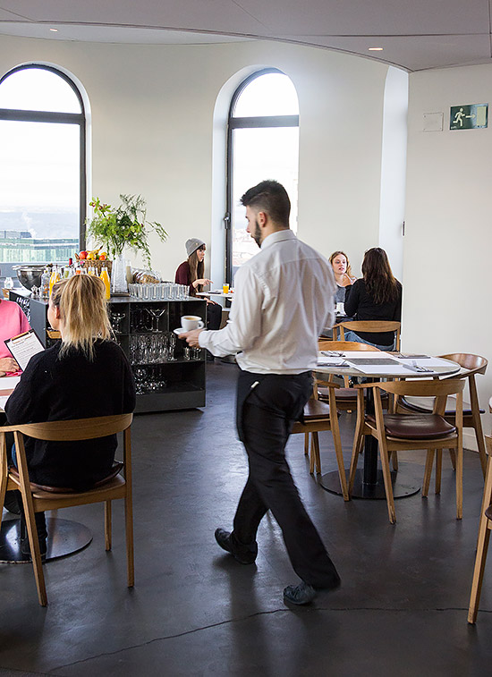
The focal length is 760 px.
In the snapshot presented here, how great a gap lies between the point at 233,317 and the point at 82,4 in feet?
8.53

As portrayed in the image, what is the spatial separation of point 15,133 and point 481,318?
6.82 meters

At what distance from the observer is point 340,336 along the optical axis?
695 cm

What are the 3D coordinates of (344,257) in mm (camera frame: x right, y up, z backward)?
(1079, 888, -8250)

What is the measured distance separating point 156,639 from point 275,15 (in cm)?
369

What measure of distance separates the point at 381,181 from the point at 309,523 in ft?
19.8

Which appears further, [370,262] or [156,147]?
[156,147]

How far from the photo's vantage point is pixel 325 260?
3424mm

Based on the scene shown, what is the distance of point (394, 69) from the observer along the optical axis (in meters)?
8.35

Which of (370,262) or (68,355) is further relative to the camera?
(370,262)

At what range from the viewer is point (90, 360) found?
330 centimetres

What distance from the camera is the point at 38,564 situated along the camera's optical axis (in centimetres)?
320

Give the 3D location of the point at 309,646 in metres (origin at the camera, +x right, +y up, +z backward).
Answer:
(0.25, -1.21, -2.97)

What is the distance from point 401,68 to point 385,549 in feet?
12.8

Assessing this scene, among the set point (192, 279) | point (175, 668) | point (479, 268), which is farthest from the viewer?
point (192, 279)

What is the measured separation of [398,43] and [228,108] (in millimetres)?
5127

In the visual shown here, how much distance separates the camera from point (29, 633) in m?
3.01

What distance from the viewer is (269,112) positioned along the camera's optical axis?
9.91m

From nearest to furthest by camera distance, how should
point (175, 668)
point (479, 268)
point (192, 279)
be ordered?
point (175, 668) < point (479, 268) < point (192, 279)

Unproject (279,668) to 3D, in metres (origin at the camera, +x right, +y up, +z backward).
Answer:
(0.12, -1.23, -2.81)

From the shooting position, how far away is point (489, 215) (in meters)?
5.71

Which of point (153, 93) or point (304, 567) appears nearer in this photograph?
point (304, 567)

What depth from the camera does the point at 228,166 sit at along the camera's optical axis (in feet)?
33.6
